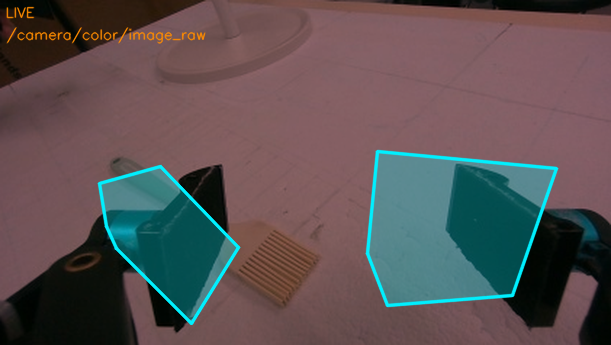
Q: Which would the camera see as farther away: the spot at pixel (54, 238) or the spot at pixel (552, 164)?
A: The spot at pixel (54, 238).
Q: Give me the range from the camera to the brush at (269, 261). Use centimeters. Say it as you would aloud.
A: Sixteen centimetres.
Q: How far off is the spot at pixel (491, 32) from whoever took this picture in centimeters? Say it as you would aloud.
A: Thirty centimetres.
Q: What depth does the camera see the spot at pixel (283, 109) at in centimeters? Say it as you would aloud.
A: Twenty-seven centimetres.
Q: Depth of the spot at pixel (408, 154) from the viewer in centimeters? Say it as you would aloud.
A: Twenty centimetres.
